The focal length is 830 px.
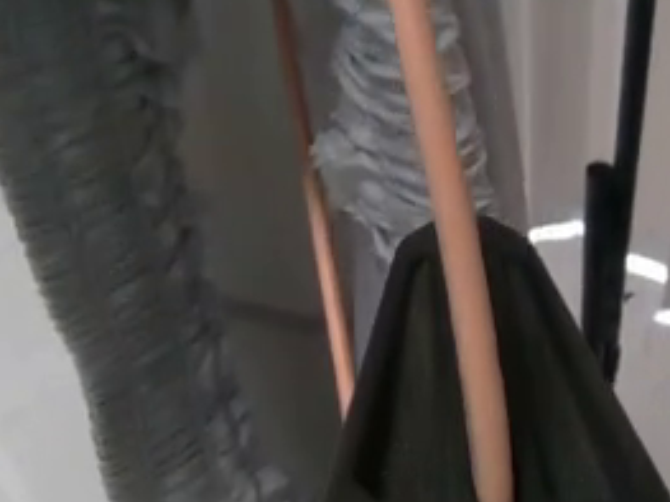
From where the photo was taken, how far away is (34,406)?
5.673 feet

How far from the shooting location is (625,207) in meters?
0.761

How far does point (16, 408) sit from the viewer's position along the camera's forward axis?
173.6 cm

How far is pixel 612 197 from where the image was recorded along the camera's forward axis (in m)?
0.752
